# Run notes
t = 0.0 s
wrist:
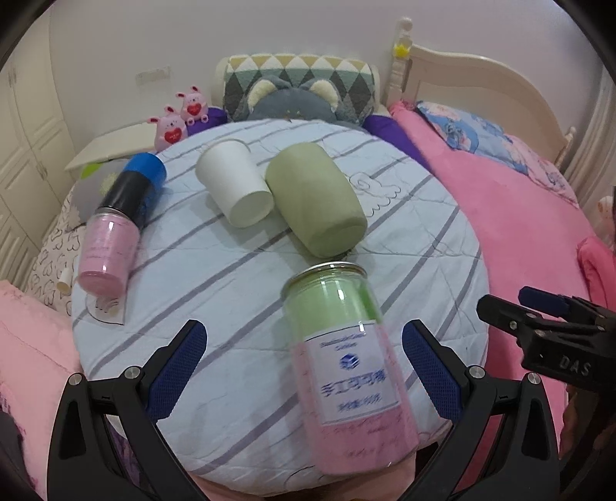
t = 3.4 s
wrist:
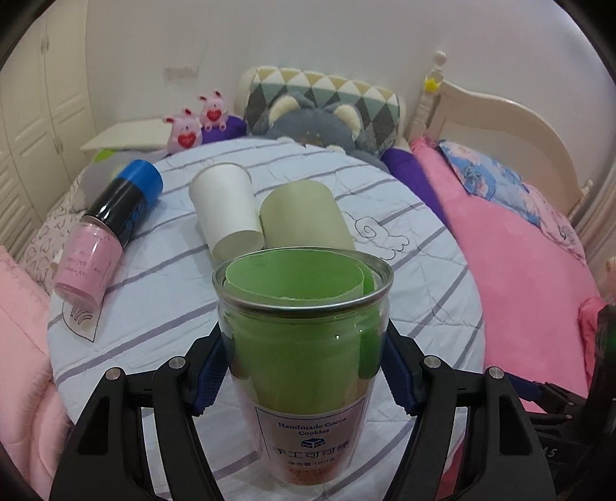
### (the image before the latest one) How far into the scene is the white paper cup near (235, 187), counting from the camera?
The white paper cup near (235, 187) sits about 8.6in away.

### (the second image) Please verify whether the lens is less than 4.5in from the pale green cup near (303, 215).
No.

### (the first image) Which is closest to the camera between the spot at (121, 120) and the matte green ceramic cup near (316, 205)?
The matte green ceramic cup near (316, 205) is nearer.

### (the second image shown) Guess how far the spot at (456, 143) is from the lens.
Somewhere near 38.3in.

